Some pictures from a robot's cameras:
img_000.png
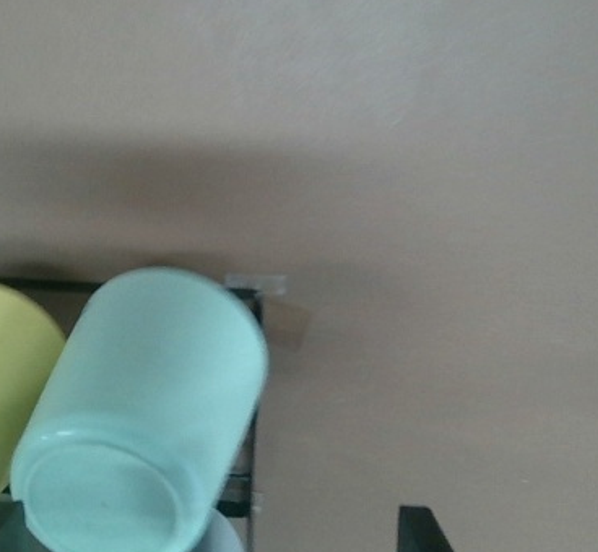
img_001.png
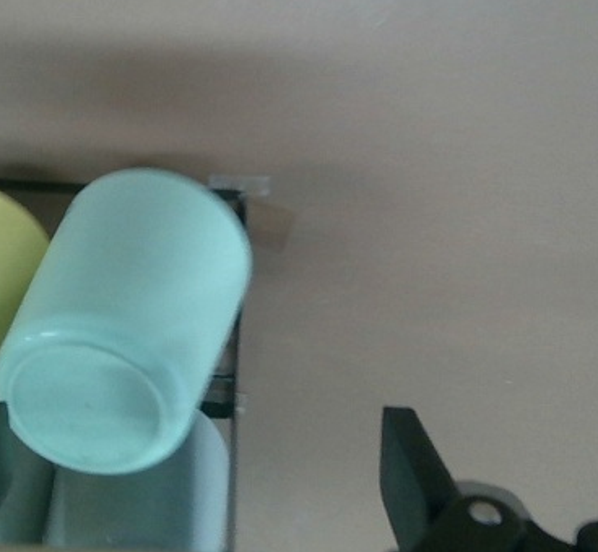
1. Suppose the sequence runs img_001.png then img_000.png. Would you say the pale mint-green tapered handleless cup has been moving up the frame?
no
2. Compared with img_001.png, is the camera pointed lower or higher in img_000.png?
higher
